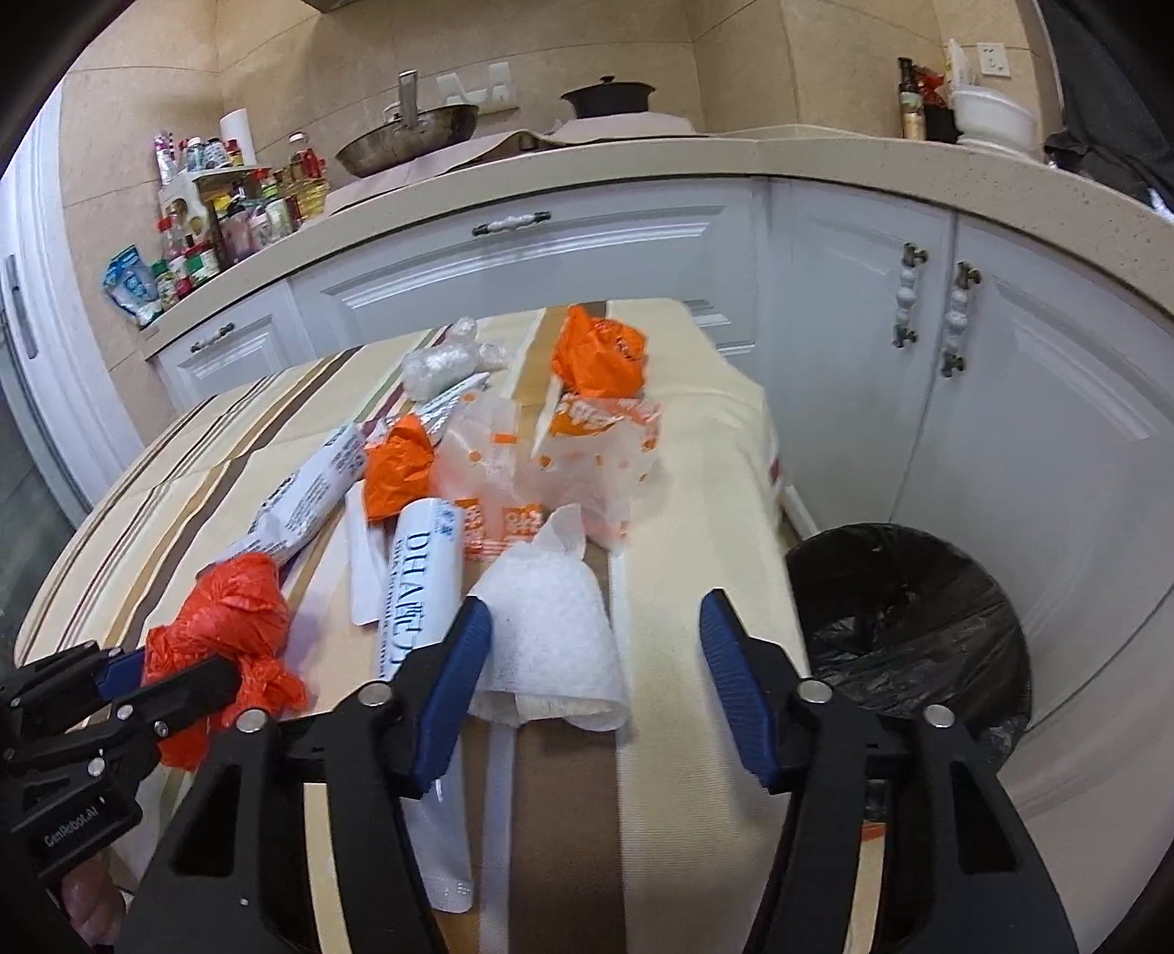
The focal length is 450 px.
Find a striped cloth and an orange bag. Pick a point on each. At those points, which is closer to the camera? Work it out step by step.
Striped cloth: pixel (637, 839), depth ≈ 9.1 cm
Orange bag: pixel (596, 352), depth ≈ 22.7 cm
Depths: 9.1 < 22.7
Closer to the camera: striped cloth
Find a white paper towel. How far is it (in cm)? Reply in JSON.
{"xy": [552, 664], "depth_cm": 10.7}
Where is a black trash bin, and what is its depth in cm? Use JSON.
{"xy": [902, 621], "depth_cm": 37.5}
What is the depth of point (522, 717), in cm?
10.8
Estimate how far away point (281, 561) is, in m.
0.179
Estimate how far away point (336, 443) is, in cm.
22.1
